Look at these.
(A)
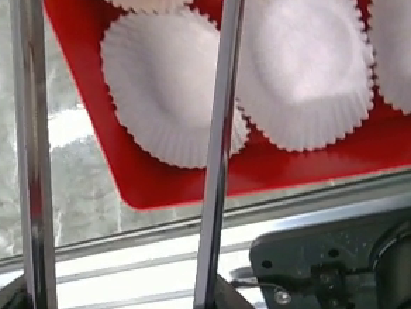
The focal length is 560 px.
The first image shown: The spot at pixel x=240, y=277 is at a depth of 14.2 inches.
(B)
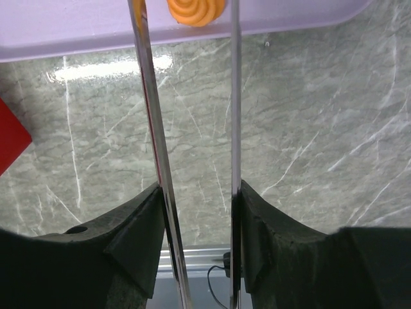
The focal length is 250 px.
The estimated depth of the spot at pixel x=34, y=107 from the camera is 9.2 inches.
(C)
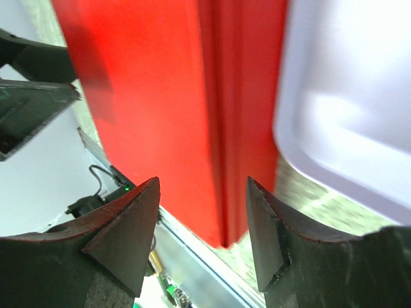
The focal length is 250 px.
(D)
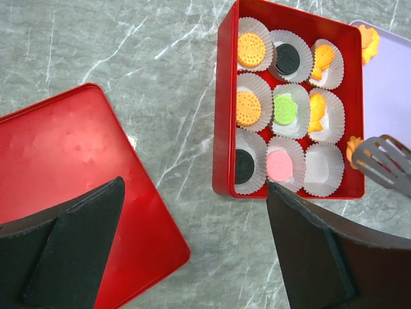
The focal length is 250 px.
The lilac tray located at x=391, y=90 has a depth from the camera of 17.9 inches.
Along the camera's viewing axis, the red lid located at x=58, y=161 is 11.2 inches out.
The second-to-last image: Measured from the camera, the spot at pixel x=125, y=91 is 7.7 inches away.
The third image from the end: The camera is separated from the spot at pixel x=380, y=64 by 7.9 inches.
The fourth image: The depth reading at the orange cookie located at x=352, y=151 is 12.4 inches.
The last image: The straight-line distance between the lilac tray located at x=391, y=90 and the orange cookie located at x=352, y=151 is 9.4 inches.
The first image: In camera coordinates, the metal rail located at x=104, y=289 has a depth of 15.3 inches.
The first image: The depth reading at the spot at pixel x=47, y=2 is 9.6 inches.
